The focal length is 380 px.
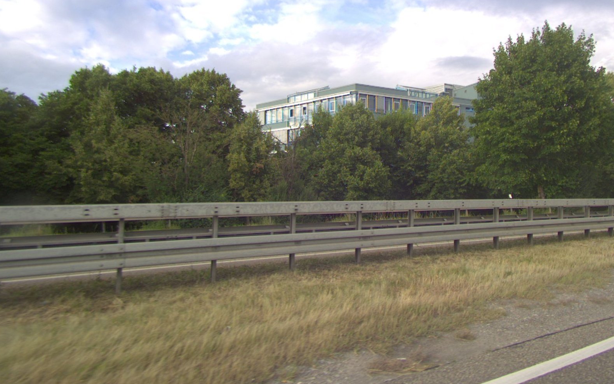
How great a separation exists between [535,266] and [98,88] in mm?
27548

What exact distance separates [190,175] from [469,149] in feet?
87.5

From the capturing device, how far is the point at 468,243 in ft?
29.5

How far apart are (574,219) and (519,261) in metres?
4.62

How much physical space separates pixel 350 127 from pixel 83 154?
1955cm

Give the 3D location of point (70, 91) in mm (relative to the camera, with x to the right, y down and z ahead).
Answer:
(-17353, -7146, 29189)

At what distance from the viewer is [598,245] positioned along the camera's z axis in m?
8.42

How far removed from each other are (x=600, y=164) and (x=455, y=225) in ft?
101

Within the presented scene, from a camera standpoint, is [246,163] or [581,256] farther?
[246,163]

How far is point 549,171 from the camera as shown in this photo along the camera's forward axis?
27433 mm

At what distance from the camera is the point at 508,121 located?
26925 millimetres

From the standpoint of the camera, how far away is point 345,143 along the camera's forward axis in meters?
32.6

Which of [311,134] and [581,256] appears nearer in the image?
[581,256]

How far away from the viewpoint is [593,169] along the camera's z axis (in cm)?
3427

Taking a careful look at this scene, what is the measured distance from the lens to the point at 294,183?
20565mm

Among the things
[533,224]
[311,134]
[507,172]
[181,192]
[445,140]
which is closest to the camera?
[533,224]

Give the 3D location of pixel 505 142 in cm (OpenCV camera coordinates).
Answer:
(1369, -327, 2545)

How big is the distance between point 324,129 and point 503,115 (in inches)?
563

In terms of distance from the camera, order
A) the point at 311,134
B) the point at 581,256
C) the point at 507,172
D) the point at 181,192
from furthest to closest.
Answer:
the point at 311,134 → the point at 507,172 → the point at 181,192 → the point at 581,256

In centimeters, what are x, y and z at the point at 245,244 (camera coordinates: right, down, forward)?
(-93, 77, 596)

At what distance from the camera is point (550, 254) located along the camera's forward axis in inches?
290

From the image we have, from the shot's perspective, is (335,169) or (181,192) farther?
(335,169)

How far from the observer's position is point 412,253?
7679mm
